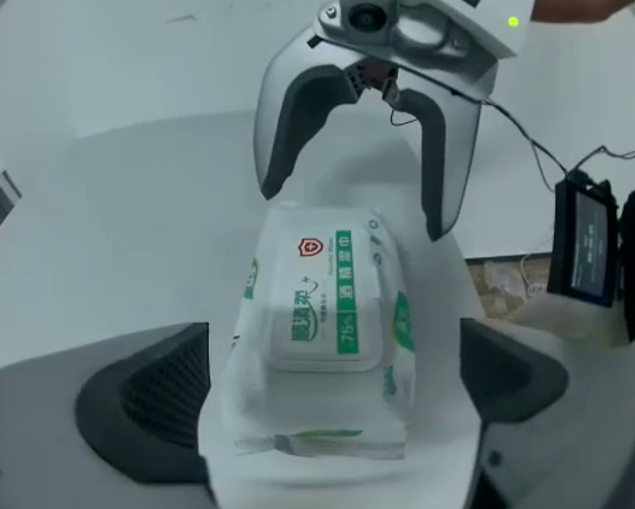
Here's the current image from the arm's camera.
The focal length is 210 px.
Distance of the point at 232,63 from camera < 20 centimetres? nope
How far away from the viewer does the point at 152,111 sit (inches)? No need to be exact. 19 inches
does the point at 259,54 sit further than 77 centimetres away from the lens nope
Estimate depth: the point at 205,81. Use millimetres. 421 millimetres
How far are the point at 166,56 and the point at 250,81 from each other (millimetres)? 247 millimetres
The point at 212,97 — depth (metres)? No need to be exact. 0.46 metres
